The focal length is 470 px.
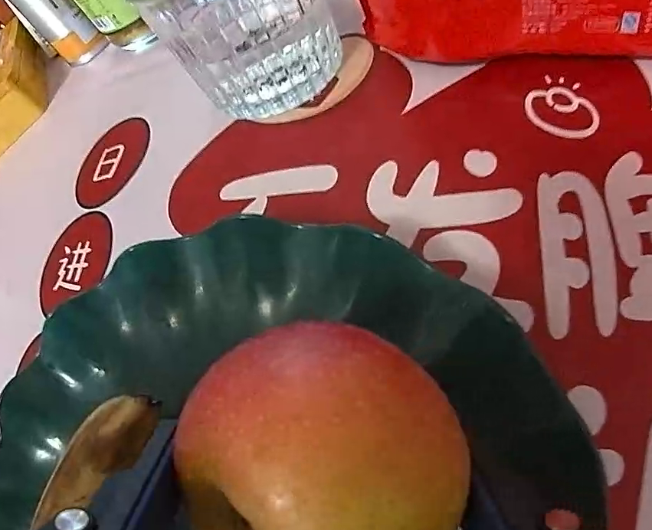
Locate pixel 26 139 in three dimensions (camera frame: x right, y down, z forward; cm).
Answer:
(-23.9, -10.6, 31.2)

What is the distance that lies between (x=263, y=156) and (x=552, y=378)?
6.15 inches

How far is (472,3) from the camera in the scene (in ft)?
0.542

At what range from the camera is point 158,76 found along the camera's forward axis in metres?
0.276

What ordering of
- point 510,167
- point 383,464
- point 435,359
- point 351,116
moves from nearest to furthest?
point 383,464 < point 435,359 < point 510,167 < point 351,116

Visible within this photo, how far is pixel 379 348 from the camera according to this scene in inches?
3.67

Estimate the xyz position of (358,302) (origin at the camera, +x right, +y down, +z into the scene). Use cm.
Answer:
(1.0, 1.1, 14.1)

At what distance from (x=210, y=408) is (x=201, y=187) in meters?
0.149

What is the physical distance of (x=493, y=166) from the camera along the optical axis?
0.572 feet

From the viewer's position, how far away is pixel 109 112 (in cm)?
27.8

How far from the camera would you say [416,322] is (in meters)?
0.131

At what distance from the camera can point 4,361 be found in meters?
0.216

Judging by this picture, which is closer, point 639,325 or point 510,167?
point 639,325

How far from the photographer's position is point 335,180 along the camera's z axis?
19.4 centimetres

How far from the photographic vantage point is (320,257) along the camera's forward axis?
14.9 cm

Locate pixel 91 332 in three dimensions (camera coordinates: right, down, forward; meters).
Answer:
(-0.095, 0.026, 0.172)

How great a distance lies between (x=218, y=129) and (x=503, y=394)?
187mm

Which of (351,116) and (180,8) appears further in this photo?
(351,116)

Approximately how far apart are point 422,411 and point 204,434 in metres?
0.043

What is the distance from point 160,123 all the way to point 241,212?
0.318 ft

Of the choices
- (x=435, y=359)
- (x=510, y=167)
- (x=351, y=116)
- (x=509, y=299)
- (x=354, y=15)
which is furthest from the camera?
(x=354, y=15)

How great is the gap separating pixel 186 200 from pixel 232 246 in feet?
0.229

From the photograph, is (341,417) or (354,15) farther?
(354,15)
